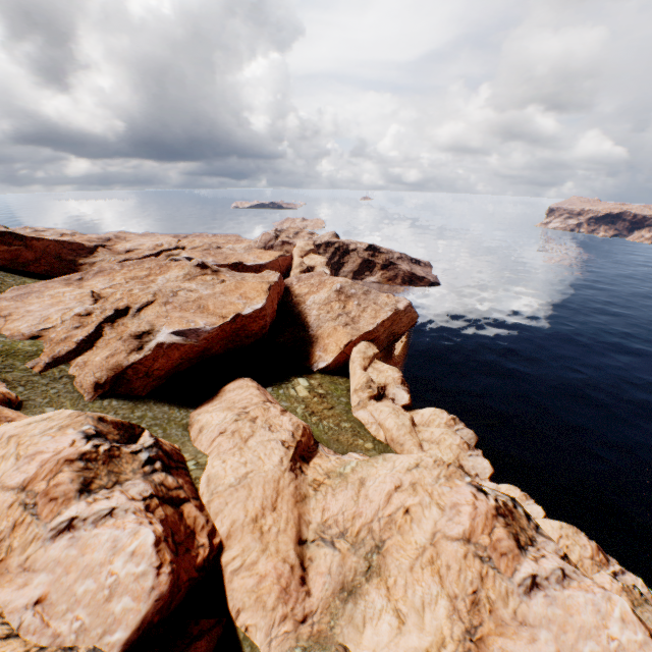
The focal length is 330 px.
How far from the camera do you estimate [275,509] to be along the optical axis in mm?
22234

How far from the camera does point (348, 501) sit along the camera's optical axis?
23.3 meters

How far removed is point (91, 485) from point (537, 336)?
70850mm

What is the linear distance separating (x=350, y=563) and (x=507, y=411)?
1299 inches

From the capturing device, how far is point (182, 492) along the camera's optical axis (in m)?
20.8

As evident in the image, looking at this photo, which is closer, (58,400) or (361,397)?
(58,400)

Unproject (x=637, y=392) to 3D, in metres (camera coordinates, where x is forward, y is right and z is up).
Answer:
(47.84, 45.68, -9.79)

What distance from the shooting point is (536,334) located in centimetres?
6412

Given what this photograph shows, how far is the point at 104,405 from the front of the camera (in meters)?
31.2

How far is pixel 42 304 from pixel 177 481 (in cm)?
3817

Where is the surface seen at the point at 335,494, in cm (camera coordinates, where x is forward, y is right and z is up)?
(2425, 72, -1254)

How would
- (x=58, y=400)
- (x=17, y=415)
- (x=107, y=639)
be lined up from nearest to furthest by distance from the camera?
(x=107, y=639)
(x=17, y=415)
(x=58, y=400)

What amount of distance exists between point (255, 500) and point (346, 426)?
16.1 metres

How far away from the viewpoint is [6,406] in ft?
90.6

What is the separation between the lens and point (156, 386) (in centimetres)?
3556

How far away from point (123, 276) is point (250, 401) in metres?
40.6

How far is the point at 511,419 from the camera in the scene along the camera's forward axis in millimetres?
42188

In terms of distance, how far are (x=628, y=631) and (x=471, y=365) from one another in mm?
38891

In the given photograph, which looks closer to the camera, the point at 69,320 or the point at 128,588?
the point at 128,588

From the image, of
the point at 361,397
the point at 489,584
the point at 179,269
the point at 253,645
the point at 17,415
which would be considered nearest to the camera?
the point at 253,645

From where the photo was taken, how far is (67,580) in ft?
50.5

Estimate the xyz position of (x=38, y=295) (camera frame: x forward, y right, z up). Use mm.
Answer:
(45875, -40499, 4229)

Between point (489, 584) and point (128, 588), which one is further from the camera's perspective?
point (489, 584)
